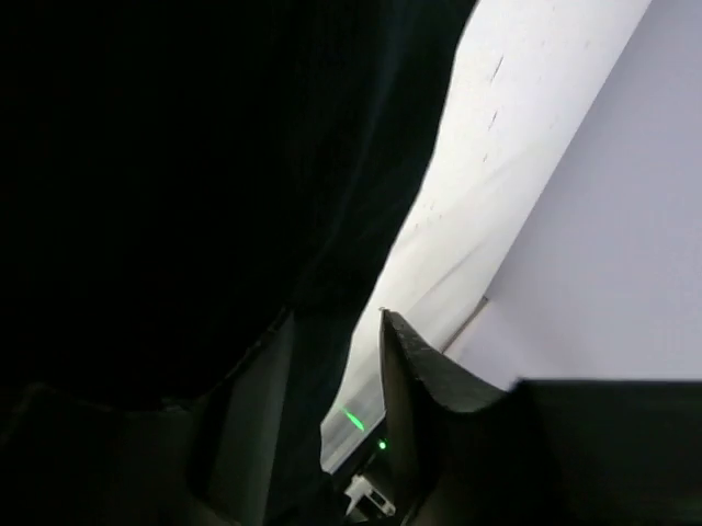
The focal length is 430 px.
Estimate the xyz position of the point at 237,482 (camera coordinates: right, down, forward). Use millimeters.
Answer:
(-22, 41, 82)

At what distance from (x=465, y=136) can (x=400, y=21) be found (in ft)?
0.32

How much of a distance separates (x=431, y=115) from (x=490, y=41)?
4.5 centimetres

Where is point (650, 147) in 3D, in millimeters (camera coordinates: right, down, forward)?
(302, -121, 429)

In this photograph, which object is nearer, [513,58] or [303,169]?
[303,169]

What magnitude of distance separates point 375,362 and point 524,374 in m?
0.47

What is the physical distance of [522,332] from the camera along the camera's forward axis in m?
0.65

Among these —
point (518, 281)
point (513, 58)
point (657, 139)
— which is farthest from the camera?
point (518, 281)

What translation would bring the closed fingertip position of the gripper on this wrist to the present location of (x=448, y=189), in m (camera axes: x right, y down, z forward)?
(0.056, -0.057, 0.071)

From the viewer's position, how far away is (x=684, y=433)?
0.103 ft

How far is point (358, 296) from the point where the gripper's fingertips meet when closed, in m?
0.03

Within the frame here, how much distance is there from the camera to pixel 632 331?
0.54 metres

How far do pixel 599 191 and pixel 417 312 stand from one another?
0.29m

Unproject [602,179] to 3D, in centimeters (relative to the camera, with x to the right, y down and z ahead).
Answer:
(27.8, -9.7, 47.1)

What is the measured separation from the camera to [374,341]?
279 millimetres

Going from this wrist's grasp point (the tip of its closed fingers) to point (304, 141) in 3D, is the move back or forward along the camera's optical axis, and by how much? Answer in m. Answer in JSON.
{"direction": "back", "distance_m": 0.046}

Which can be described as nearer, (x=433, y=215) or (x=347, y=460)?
(x=433, y=215)

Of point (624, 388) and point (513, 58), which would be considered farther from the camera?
point (513, 58)

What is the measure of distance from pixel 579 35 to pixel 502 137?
0.08m

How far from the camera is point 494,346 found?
2.328 ft

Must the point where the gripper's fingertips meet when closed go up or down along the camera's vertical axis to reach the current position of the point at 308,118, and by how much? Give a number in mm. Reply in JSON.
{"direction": "up", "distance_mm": 51}

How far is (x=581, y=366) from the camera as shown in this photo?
614 mm

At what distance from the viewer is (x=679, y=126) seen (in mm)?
406

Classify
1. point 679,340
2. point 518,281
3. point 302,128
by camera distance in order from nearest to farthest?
1. point 302,128
2. point 679,340
3. point 518,281

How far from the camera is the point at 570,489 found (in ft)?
0.10

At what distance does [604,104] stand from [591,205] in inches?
4.43

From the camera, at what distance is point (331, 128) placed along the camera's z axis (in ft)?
0.35
